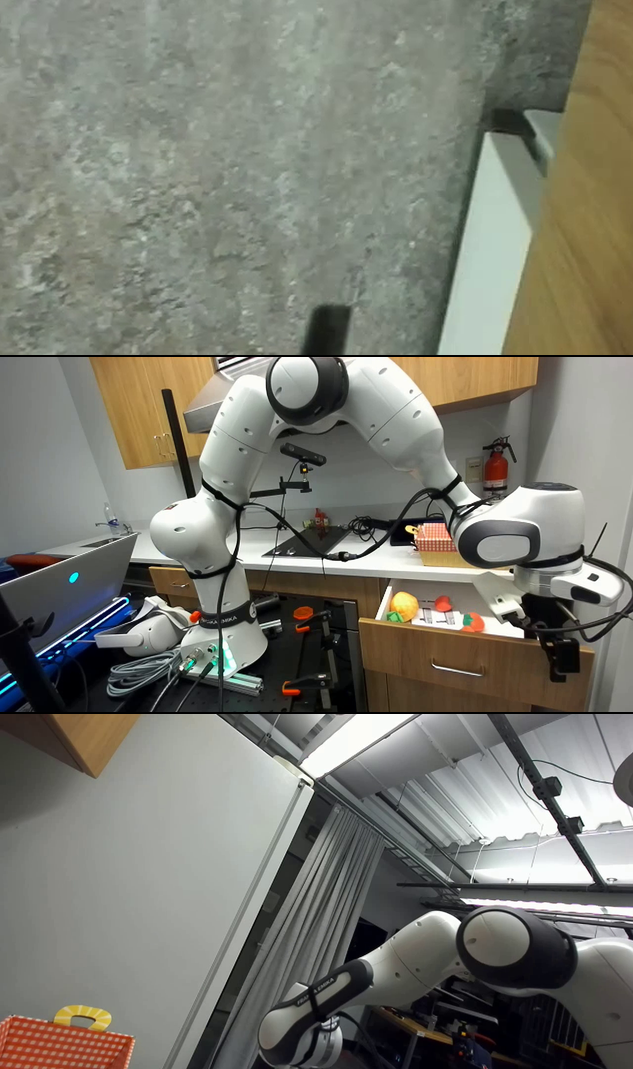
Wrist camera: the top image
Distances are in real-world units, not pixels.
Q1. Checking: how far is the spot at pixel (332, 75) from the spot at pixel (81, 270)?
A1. 16.0 inches

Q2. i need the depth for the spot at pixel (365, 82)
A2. 38.5 inches

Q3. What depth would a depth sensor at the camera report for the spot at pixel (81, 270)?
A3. 43.1 inches

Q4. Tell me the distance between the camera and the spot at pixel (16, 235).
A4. 42.8 inches

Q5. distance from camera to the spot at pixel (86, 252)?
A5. 42.8 inches

